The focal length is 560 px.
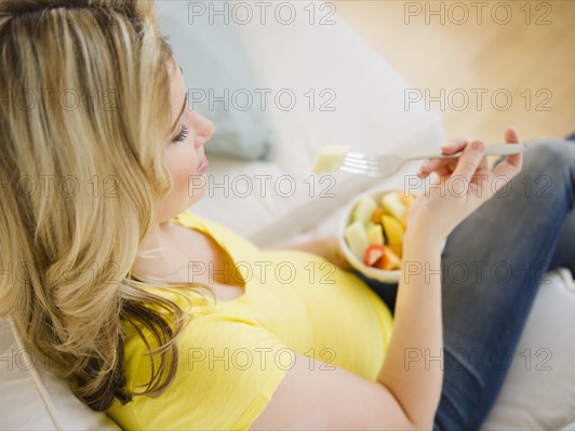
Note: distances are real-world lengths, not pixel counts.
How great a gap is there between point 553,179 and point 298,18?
658 mm

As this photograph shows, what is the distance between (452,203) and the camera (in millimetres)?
778

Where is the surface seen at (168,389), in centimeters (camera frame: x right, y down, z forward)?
(-13, 19, 62)

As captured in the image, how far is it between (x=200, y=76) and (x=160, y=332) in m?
0.61

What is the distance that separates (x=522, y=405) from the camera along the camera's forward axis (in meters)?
0.86

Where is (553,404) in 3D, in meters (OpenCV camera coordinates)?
(0.40, 0.28, 0.84)

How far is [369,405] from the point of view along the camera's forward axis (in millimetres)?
705

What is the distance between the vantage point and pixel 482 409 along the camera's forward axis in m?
0.85

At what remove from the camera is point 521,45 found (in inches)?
66.2

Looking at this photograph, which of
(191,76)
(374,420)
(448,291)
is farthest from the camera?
(191,76)

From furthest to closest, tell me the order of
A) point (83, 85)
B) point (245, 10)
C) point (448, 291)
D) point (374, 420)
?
point (245, 10), point (448, 291), point (374, 420), point (83, 85)

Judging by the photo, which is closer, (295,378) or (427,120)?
(295,378)

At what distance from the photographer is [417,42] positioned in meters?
1.78

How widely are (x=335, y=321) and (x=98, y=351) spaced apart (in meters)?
0.35

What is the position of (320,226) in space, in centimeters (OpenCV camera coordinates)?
(7, 2, 115)

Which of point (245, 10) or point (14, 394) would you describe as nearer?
point (14, 394)

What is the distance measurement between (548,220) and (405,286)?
0.32 meters

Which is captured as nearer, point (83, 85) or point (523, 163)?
point (83, 85)

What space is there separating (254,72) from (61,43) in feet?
2.55

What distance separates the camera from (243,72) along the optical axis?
45.6 inches

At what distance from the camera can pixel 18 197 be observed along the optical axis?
517mm

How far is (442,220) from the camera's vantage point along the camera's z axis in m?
0.78

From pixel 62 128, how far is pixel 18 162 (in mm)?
48
